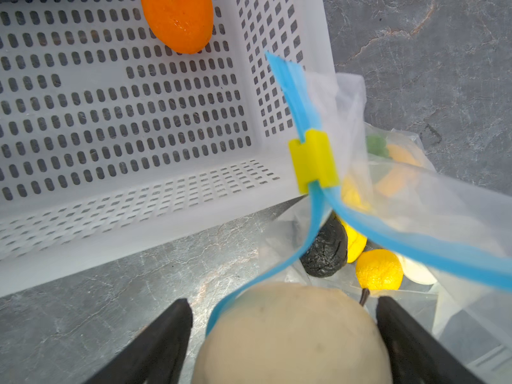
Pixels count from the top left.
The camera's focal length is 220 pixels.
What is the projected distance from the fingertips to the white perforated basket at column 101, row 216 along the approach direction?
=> About 7.5 centimeters.
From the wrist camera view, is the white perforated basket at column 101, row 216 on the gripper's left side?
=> Yes.
